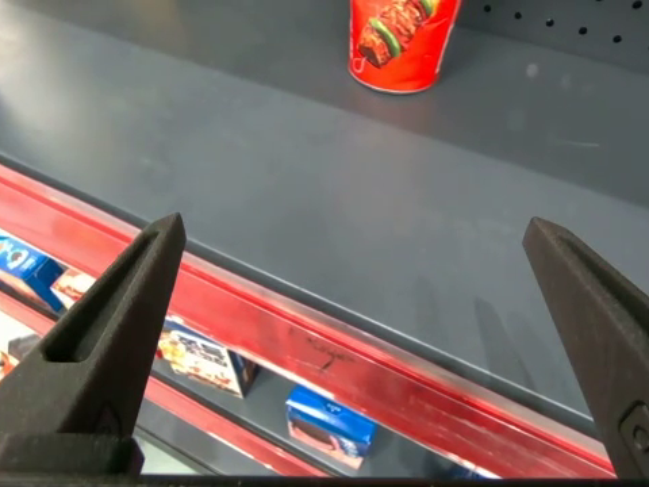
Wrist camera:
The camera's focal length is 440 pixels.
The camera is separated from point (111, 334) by 8.1 cm.
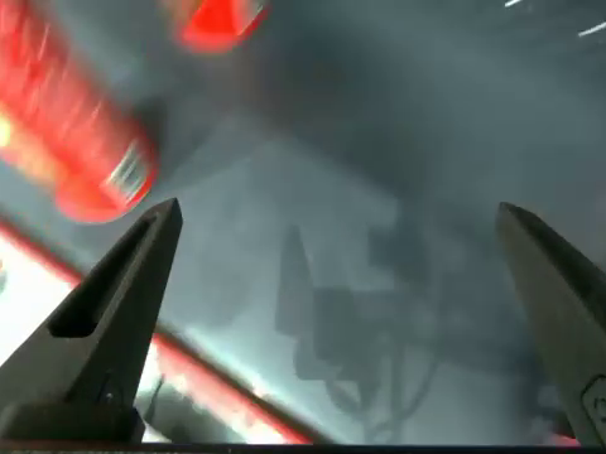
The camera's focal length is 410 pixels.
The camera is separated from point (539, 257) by 9.9 cm.
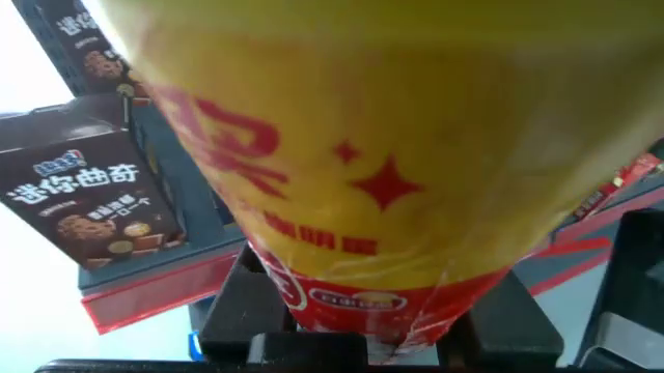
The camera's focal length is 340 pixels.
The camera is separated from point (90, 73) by 31.6 cm.
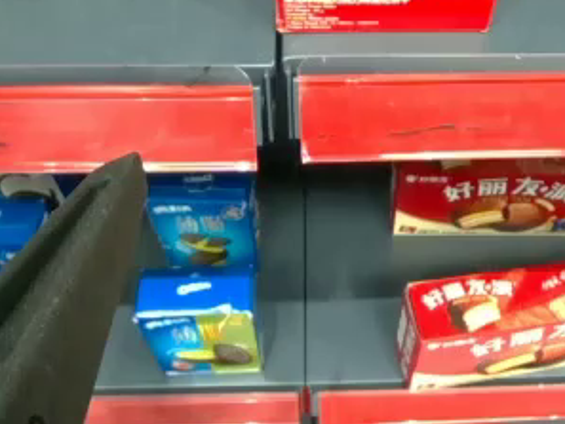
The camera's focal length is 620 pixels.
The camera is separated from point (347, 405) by 56.0 cm.
